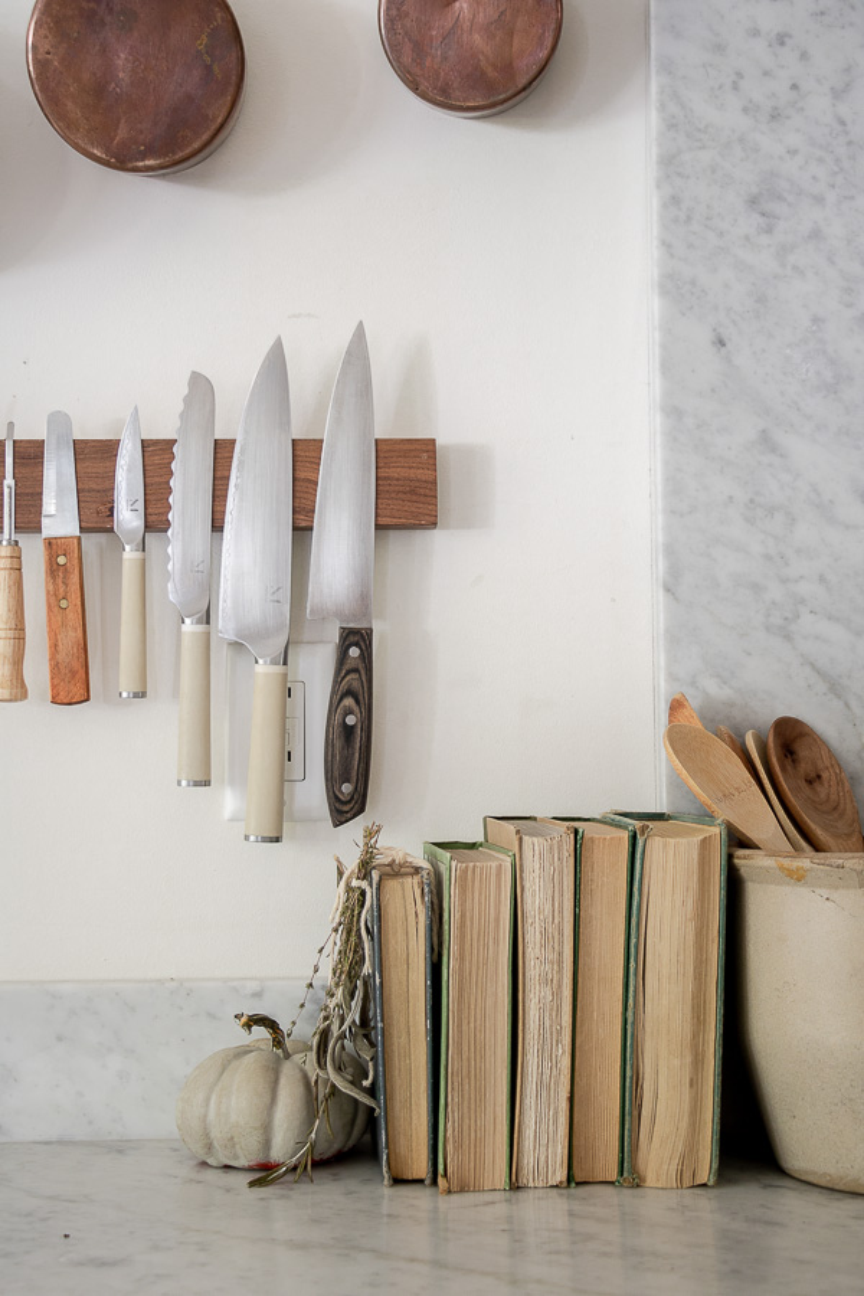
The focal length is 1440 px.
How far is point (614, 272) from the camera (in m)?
0.974
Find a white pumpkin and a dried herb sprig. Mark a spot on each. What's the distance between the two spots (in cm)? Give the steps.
White pumpkin: pixel (264, 1108), depth ≈ 81.4 cm
Dried herb sprig: pixel (339, 1005), depth ≈ 81.2 cm
Gap in the image plane ≈ 7.2 cm
Depth gap = 81.4 − 81.2 = 0.2 cm
Straight-line distance = √(gap in the image plane² + depth gap²) = √(7.2² + 0.2²) = 7.2 cm
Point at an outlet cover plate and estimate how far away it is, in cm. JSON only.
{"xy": [308, 727], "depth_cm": 94.3}
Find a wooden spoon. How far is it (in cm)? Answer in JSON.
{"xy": [771, 791], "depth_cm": 84.4}
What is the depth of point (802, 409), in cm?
93.6
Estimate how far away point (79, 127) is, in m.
0.940
